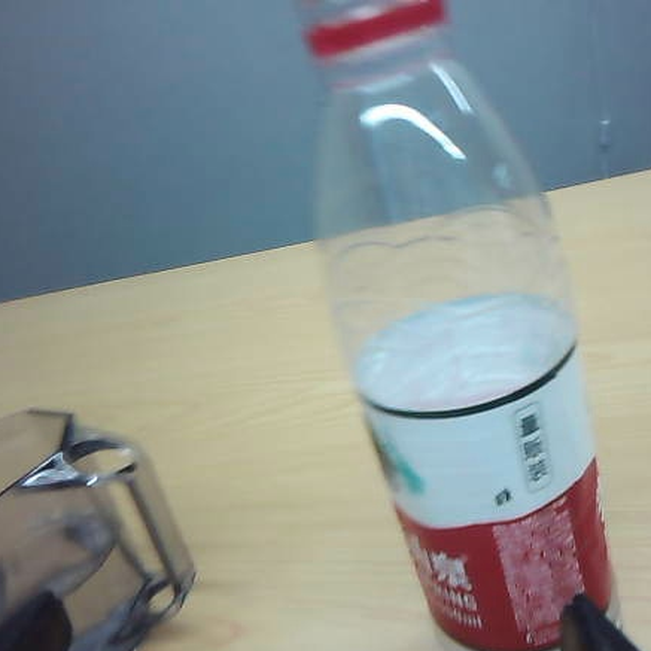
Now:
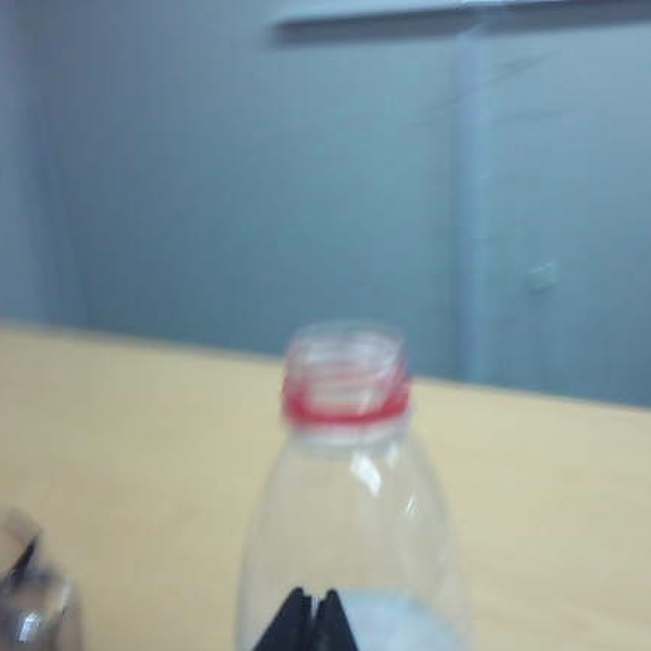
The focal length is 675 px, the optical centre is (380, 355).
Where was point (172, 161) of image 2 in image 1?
[16, 119]
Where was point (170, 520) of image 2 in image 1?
[178, 415]
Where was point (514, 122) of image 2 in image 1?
out of view
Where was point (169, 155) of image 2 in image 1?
[11, 113]
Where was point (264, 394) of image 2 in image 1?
[216, 290]
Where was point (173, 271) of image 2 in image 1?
[62, 237]
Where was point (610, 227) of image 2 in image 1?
[487, 50]
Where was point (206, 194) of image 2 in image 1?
[66, 143]
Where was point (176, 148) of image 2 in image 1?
[16, 102]
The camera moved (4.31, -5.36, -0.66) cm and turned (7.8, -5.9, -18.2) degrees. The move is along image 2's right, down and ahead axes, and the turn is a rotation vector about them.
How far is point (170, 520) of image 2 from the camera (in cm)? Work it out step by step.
Match in image 1: (178, 415)
Lens distortion: small
Corrected for the turn = (178, 415) rotated by (-7.8, 5.9, 18.2) degrees = (225, 450)
Parallax in y = 450 - 520 = -70 px
Pixels from centre = 450 - 355 = 95 px
Depth = (focal length * move down - pixels from centre * move ahead) / parallax = (675 * (-5.36) - 95 * (-0.66)) / (-70) = (-3618 - (-62.7)) / (-70) = -3555.3 / (-70) = 50.8 cm
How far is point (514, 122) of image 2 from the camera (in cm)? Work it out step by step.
Match in image 1: out of view, so can't triangulate
Estimated depth ≈ 170.9 cm
